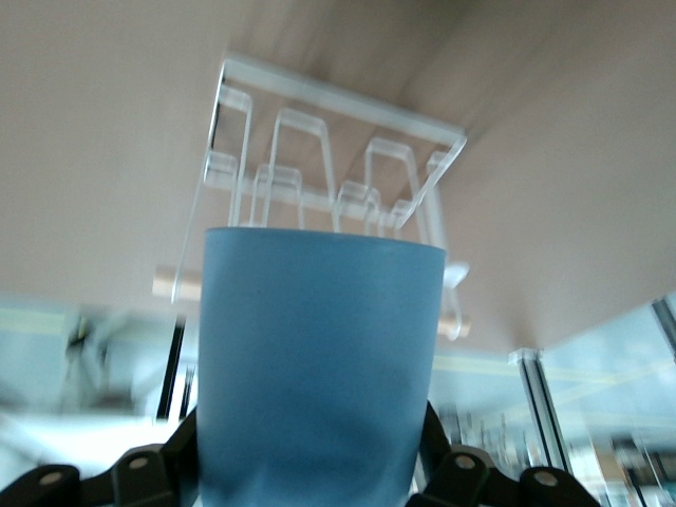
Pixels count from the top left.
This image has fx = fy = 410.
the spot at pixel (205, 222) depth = 19 inches
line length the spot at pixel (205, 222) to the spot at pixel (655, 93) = 18 inches
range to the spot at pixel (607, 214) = 20 inches
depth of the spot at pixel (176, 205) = 18 inches
